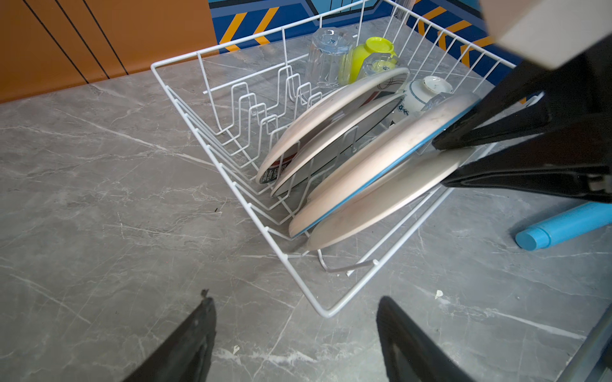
[request] To retreat from the plain white plate at (404, 183), should a gripper at the image's centre head right or left in the picture?
[reply] left
[request] To hide the part of the plain white plate at (404, 183), which half of the photo should you cover, the right or left?
[reply] right
